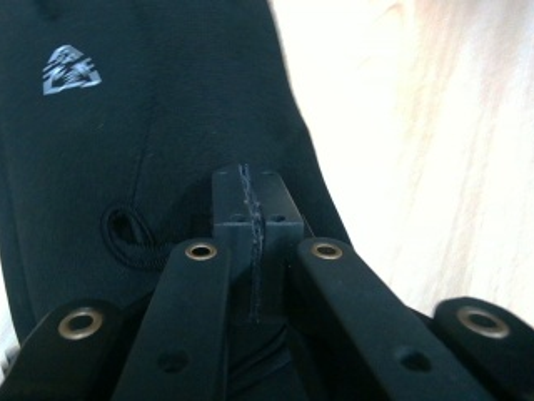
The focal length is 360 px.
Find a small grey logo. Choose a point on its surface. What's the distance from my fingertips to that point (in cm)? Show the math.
Where the fingertips would meet: at (249, 207), depth ≈ 11.2 cm
Small grey logo: at (70, 72), depth ≈ 15.9 cm
Forward = object depth - fingertip depth = 15.9 - 11.2 = 4.7 cm
Right of the fingertips ≈ -7.4 cm
Down from the fingertips ≈ -5.8 cm
Distance = √(forward² + right² + down²) = √(4.7² + (-7.4)² + (-5.8)²) = 10.5 cm
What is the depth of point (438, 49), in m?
0.199
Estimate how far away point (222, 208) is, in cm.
9.3
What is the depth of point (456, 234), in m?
0.164
